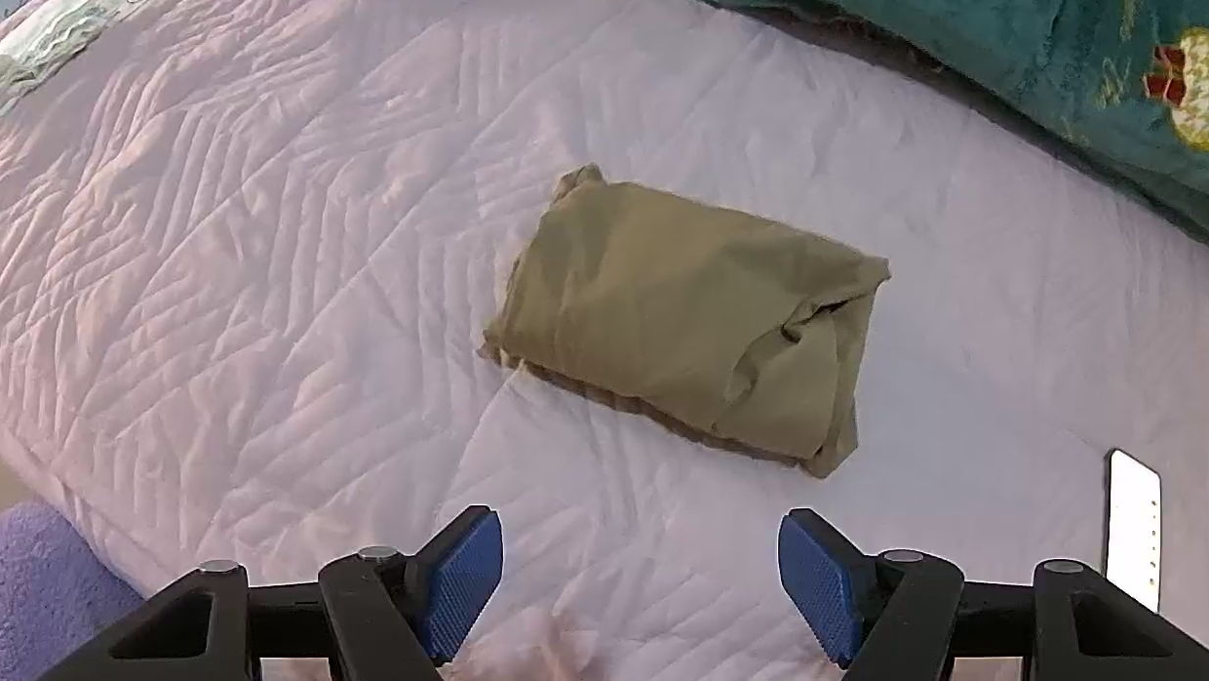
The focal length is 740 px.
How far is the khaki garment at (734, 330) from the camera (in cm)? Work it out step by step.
Real span ≈ 23.1 cm
Opposite edges: (515, 263), (859, 368)
Span in the image = √((859 - 515)² + (368 - 263)²) = 360 px
Distance from the camera = focal length × real span / span in the image = 740 × 23.1 / 360 = 47.5 cm
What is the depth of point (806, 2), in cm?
76.4
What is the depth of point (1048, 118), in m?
0.772
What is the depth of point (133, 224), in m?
0.453
